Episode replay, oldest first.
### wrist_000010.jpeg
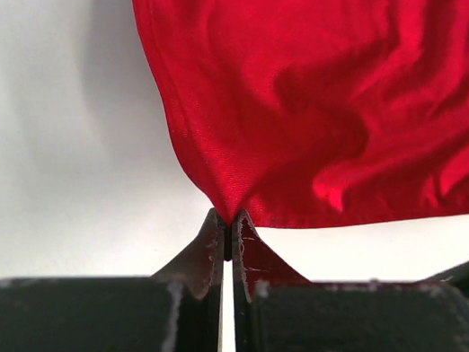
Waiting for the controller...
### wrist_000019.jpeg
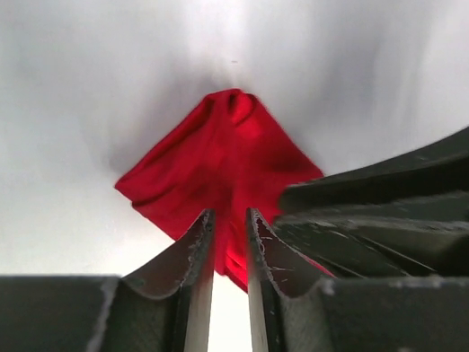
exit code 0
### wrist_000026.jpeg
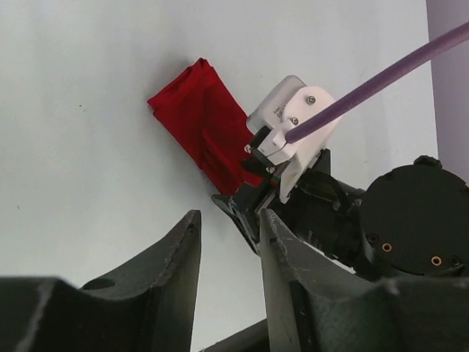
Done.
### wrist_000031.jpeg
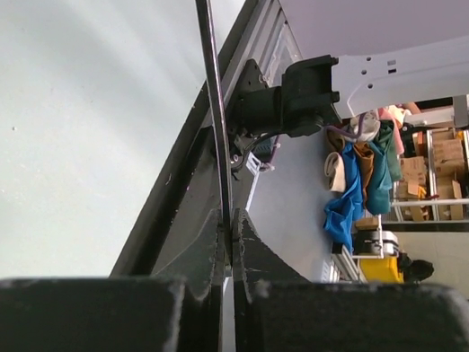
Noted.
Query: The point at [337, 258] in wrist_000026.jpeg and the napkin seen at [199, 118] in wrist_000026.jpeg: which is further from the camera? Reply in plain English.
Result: The more distant is the napkin seen at [199, 118] in wrist_000026.jpeg.
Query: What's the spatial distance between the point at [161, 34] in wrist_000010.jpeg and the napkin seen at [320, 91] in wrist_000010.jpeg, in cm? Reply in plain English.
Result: I get 9.9 centimeters.
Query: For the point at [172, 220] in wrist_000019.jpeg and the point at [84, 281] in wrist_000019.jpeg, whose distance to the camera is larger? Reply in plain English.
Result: I'd go with the point at [172, 220] in wrist_000019.jpeg.
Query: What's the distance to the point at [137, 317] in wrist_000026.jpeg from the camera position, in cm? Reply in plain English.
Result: 6.0 centimeters, roughly.
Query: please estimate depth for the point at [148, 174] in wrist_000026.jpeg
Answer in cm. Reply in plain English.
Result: Estimated at 32.5 centimeters.
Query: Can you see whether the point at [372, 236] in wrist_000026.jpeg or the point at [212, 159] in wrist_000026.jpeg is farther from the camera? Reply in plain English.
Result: The point at [212, 159] in wrist_000026.jpeg, it's more distant.
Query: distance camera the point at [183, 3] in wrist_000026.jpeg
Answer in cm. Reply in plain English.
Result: Roughly 35.1 centimeters from the viewpoint.
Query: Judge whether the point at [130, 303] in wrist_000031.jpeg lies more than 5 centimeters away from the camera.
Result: no
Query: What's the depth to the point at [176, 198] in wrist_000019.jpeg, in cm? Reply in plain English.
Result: The depth is 16.7 centimeters.
